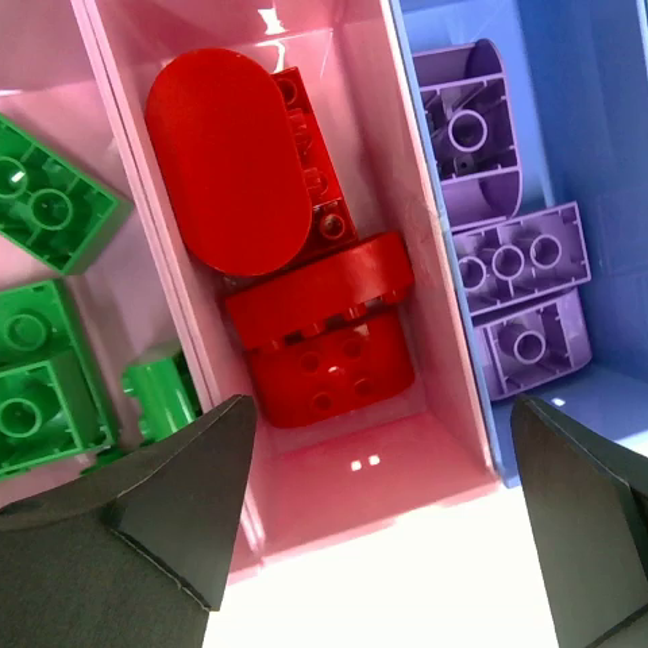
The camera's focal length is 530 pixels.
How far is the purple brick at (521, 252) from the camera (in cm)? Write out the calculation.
Real size: about 3.2 cm
Endpoints: (512, 218), (534, 299)
Size in pixels = sqrt((534 - 512)^2 + (299 - 218)^2) = 84 px
Depth = focal length * real size / size in pixels = 530 * 3.2 / 84 = 20.2 cm
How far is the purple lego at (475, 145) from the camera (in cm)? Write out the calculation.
Real size: about 6.2 cm
Endpoints: (454, 47), (492, 220)
Size in pixels = sqrt((492 - 454)^2 + (220 - 47)^2) = 177 px
Depth = focal length * real size / size in pixels = 530 * 6.2 / 177 = 18.6 cm
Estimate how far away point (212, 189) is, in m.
0.146
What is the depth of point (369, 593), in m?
0.238
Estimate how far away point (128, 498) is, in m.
0.078
